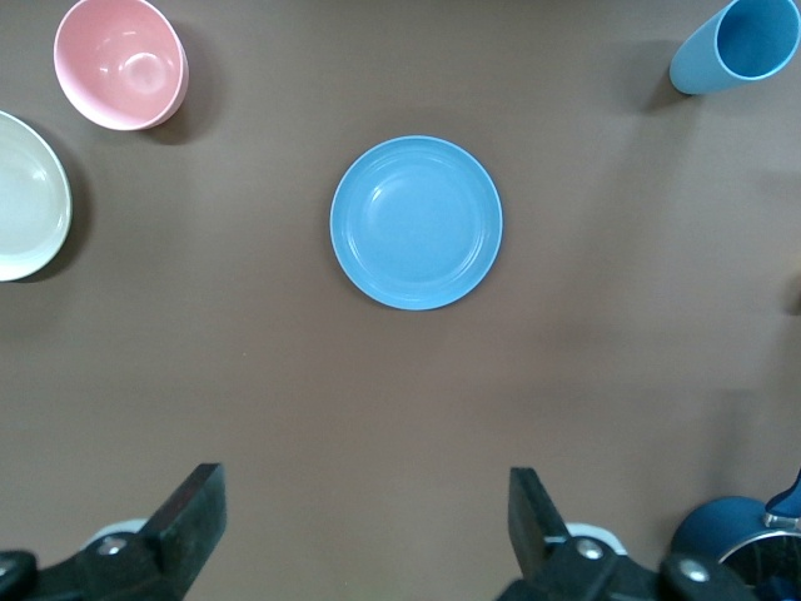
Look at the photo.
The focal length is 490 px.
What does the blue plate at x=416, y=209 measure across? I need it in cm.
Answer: 19.9 cm
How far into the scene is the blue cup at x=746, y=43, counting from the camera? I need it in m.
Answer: 0.505 m
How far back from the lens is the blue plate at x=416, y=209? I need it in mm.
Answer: 575 mm
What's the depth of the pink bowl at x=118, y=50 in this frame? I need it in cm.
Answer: 53.7 cm
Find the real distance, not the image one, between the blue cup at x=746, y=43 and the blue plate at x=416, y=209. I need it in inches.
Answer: 15.3 in
